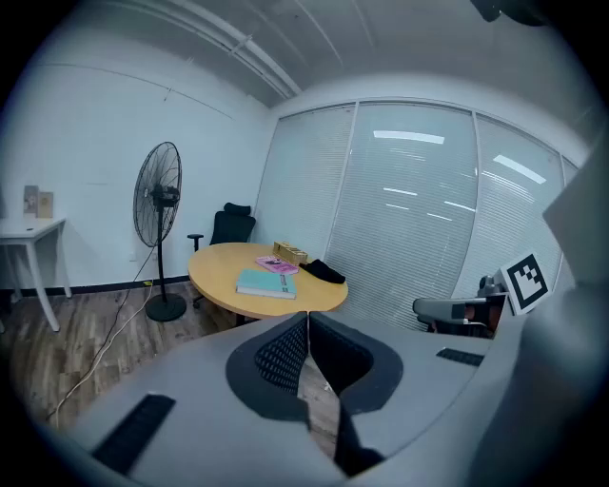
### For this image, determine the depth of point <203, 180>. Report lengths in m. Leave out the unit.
1.33

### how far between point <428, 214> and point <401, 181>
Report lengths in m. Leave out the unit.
0.33

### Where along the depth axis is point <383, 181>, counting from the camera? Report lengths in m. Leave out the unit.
1.01

